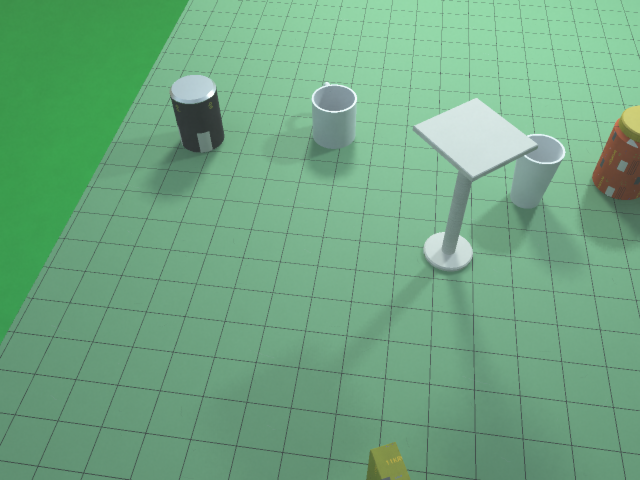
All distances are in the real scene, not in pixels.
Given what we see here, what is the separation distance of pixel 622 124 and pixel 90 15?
8.208 ft

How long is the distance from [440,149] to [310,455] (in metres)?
0.383

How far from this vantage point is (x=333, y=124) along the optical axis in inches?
39.63

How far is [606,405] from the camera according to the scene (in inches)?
29.26

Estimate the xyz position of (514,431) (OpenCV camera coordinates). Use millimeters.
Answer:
(228, 225, 724)

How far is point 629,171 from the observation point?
0.912 metres

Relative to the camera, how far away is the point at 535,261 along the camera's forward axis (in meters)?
0.886

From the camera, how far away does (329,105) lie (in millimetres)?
1064

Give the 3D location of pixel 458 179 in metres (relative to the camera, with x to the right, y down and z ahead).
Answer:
(0.175, -0.076, 0.778)

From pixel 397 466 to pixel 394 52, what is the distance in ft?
2.830

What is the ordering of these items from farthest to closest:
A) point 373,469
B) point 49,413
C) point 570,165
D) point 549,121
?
point 549,121 → point 570,165 → point 49,413 → point 373,469

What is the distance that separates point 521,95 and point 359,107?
300mm

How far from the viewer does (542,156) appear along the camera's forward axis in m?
0.929

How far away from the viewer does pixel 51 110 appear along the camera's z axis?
2312mm

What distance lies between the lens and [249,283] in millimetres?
867

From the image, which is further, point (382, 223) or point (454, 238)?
point (382, 223)

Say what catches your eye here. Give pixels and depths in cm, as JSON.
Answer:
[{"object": "mug", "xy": [334, 123], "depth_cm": 100.5}]

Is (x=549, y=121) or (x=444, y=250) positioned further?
(x=549, y=121)
